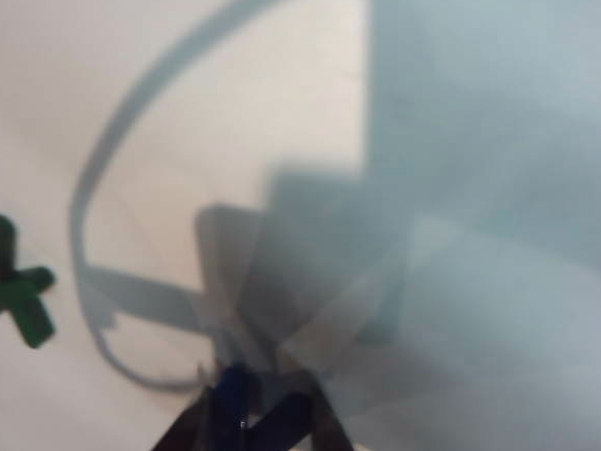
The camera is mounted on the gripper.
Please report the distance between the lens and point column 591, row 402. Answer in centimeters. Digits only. 8.0
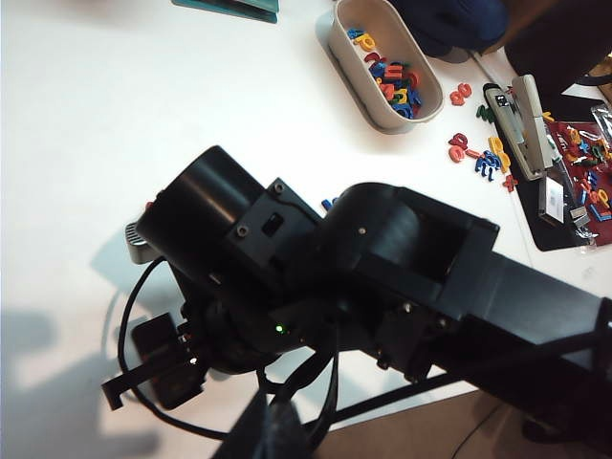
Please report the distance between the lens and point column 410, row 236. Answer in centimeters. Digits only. 16.8
